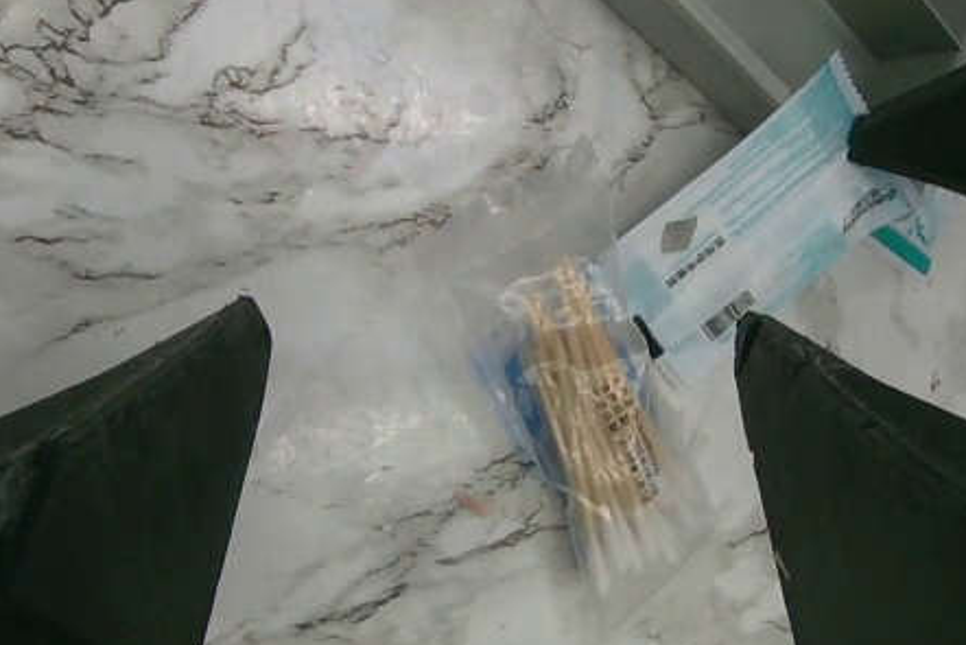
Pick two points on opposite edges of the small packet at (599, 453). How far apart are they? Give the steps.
True size ≈ 12.8 cm
Endpoints: (513, 193), (648, 598)
Apparent size = √((648 − 513)² + (598 − 193)²) = 427 px
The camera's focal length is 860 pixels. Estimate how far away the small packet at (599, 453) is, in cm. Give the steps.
Distance from the camera = focal length × true size ÷ apparent size = 860 × 12.8 ÷ 427 = 25.8 cm
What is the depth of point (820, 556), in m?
0.108
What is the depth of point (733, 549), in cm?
29.5
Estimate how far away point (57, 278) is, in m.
0.183
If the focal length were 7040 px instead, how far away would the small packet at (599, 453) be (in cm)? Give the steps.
Distance from the camera = focal length × true size ÷ apparent size = 7040 × 12.8 ÷ 427 = 211.0 cm
